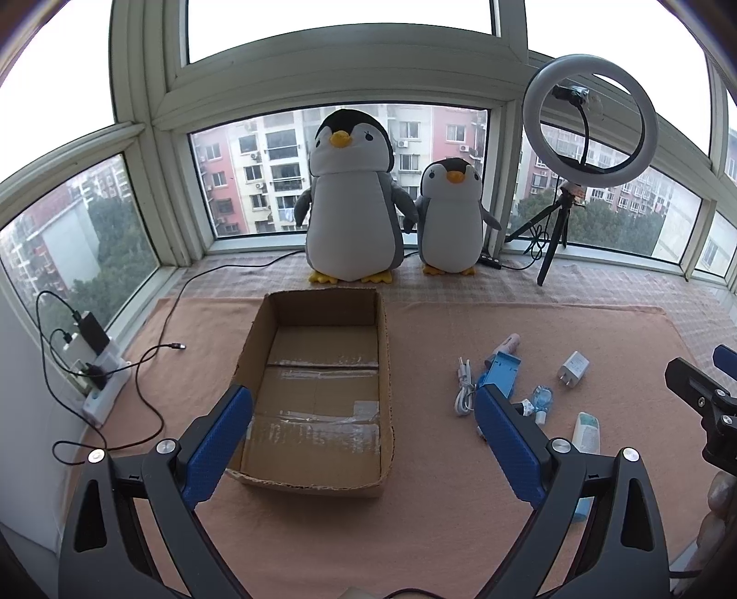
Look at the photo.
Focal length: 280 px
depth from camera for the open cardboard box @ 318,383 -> 0.349 m.
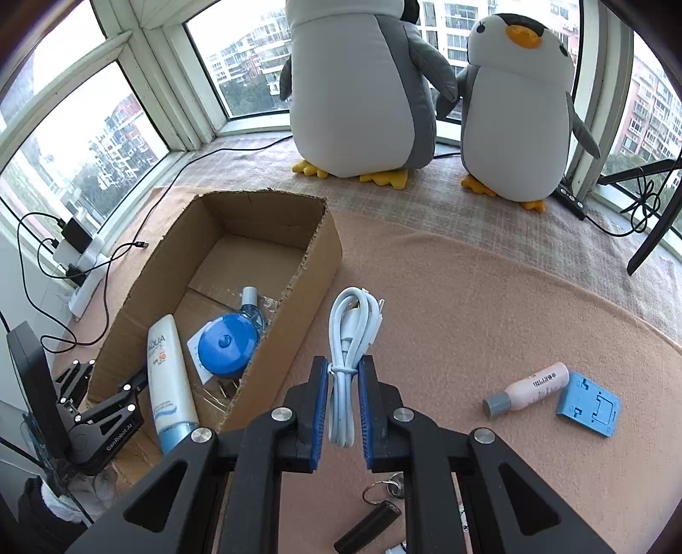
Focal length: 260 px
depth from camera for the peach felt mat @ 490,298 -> 0.194 m.
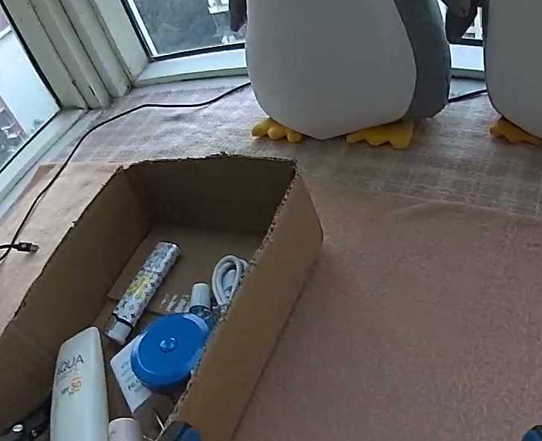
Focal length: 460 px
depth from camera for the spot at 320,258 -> 0.299 m.
